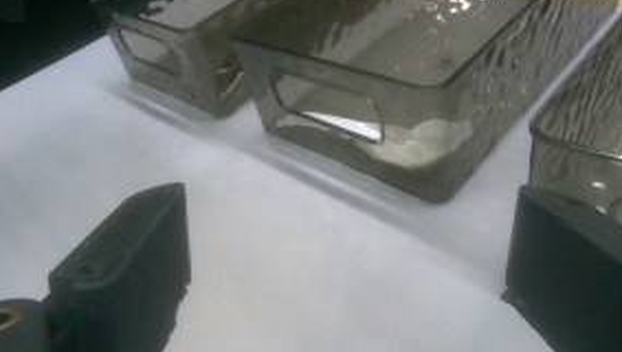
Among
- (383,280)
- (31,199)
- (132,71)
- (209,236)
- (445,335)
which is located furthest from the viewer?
(132,71)

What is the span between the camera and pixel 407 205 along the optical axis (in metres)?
0.266

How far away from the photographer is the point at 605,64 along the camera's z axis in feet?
0.743

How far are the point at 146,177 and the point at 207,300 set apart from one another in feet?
0.416

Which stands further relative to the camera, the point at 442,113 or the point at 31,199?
the point at 31,199

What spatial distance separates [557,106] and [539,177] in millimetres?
30

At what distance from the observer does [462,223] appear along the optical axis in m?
0.250

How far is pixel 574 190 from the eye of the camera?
0.180m

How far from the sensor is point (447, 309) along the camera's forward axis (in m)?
0.215

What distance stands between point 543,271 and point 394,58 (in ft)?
1.039

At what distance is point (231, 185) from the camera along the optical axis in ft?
1.017

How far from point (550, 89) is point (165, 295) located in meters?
0.304

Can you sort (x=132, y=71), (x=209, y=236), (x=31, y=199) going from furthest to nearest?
(x=132, y=71) > (x=31, y=199) > (x=209, y=236)

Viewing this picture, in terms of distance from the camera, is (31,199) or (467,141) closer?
(467,141)

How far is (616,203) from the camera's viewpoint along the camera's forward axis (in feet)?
0.560

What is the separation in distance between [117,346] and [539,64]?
293 millimetres

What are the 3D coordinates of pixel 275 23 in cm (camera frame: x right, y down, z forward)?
(-2.4, -10.4, 32.5)

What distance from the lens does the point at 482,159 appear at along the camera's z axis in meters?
0.277

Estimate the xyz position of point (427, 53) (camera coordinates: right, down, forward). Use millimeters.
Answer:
(91, -96, 376)

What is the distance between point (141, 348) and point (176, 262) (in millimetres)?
18

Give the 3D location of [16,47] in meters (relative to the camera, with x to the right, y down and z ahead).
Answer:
(-0.339, -0.148, 0.543)

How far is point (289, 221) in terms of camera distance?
10.87 inches

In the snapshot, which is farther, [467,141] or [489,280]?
[467,141]
